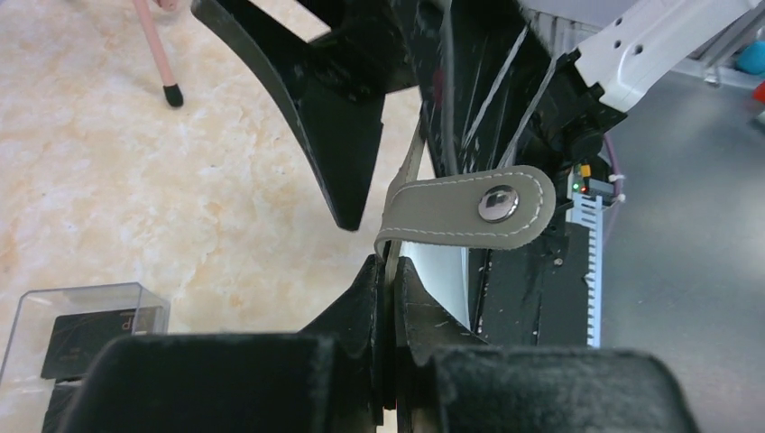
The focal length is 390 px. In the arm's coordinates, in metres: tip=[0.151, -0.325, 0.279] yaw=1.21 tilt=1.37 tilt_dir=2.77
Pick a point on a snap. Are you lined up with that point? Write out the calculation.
Snap: pixel (497, 203)
Where the gripper would land, going straight down: (388, 267)
Gap right in the picture ≈ 0.021 m
Gap up in the picture ≈ -0.009 m (as if seen from straight overhead; perspective puts the point's pixel above the landing spot)
Picture right, in the arm's axes = (cos(yaw), sin(yaw)) = (cos(1.21), sin(1.21)) = (0.353, 0.936)
Picture up, in the arm's axes = (-sin(yaw), cos(yaw)) = (-0.936, 0.353)
Move = gap right × picture right + gap up × picture up = 0.021 × (0.353, 0.936) + (-0.009) × (-0.936, 0.353) = (0.016, 0.016) m
Goal = tip + move = (0.151, -0.325) + (0.016, 0.016) = (0.167, -0.309) m
Length of the move = √(0.016² + 0.016²) = 0.023 m
Lined up (within 0.02 m)? 0.023 ≥ 0.02, so no
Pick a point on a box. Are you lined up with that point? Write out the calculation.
Box: pixel (81, 298)
Where the gripper would land, going straight down: (388, 267)
Gap right in the picture ≈ -0.281 m
Gap up in the picture ≈ 0.053 m (as if seen from straight overhead; perspective puts the point's pixel below the landing spot)
Picture right, in the arm's axes = (cos(yaw), sin(yaw)) = (cos(1.21), sin(1.21)) = (0.353, 0.936)
Picture up, in the arm's axes = (-sin(yaw), cos(yaw)) = (-0.936, 0.353)
Move = gap right × picture right + gap up × picture up = -0.281 × (0.353, 0.936) + 0.053 × (-0.936, 0.353) = (-0.149, -0.244) m
Goal = tip + move = (0.151, -0.325) + (-0.149, -0.244) = (0.002, -0.569) m
Length of the move = √((-0.149)² + (-0.244)²) = 0.286 m
Lined up (within 0.02 m)? 0.286 ≥ 0.02, so no
